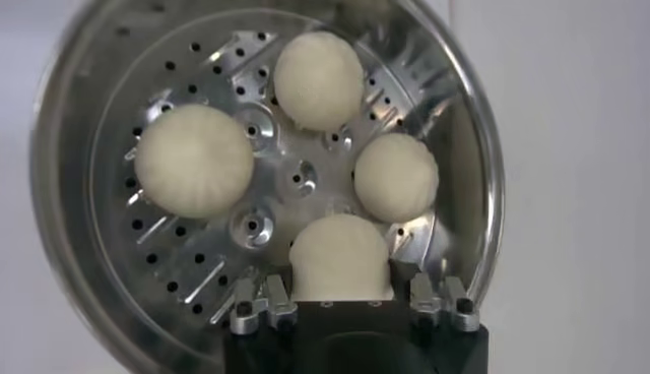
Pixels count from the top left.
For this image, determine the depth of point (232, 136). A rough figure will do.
about 197 mm
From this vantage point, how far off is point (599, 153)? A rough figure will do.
about 407 mm
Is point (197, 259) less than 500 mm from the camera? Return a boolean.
true
